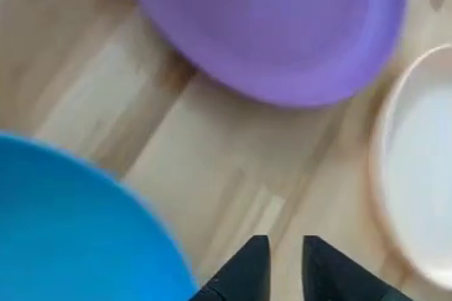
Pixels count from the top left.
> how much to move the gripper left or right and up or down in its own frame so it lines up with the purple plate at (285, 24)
In gripper coordinates, pointing the fingers straight at the purple plate at (285, 24) calls for a shift of 0.008 m right and 0.064 m up.
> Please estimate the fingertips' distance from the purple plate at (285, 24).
The fingertips are 0.178 m from the purple plate at (285, 24).
